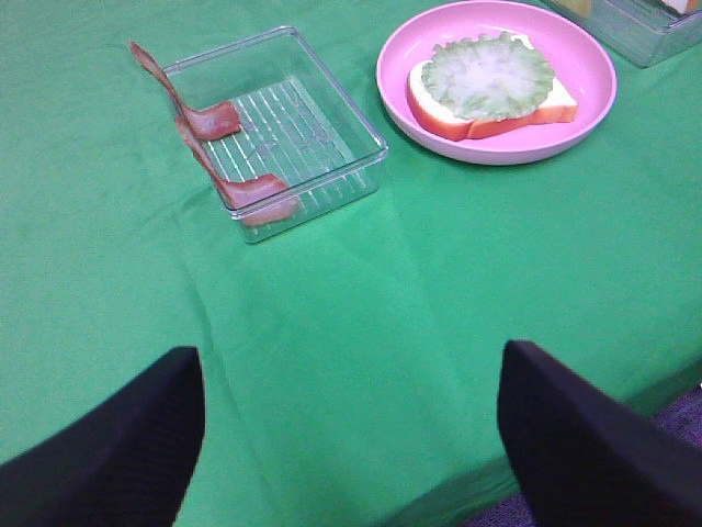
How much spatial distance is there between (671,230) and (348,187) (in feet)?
0.826

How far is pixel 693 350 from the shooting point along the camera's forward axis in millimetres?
375

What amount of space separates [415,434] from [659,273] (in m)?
0.217

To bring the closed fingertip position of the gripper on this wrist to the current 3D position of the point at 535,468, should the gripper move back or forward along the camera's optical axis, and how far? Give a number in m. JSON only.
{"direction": "back", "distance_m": 0.018}

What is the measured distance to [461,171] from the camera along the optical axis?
46.3cm

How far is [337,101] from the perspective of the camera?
470mm

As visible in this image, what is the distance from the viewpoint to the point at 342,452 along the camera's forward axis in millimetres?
336

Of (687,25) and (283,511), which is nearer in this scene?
(283,511)

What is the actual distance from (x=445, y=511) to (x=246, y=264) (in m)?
0.220

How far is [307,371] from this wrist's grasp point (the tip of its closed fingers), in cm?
25.4

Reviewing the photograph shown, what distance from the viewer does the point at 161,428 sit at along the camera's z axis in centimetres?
9.6

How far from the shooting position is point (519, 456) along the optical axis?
110 mm

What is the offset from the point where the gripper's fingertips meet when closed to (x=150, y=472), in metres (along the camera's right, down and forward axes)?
(-0.033, 0.007, -0.029)

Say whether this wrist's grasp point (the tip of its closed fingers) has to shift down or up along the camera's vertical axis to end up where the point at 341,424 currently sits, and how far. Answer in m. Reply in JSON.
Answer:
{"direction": "down", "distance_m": 0.086}

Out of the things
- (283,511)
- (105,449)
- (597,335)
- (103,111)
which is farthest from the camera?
(103,111)

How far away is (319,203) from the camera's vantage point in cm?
42.7

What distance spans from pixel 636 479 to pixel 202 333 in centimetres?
34.9

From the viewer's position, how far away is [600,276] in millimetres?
401

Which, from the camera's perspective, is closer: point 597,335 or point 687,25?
point 597,335

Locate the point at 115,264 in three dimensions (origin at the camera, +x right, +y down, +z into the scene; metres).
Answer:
(-0.182, 0.019, 0.424)

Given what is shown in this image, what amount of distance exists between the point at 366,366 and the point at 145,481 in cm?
28.5

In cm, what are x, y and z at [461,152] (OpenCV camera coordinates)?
(9.3, -7.3, 45.0)

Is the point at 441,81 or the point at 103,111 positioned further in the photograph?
the point at 103,111

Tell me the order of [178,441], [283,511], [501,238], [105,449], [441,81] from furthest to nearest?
[441,81] → [501,238] → [283,511] → [178,441] → [105,449]

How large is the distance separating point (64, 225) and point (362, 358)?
0.272 meters

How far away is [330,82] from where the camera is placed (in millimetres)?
469

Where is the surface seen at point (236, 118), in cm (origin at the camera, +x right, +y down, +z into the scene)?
(-10.5, -11.4, 50.8)
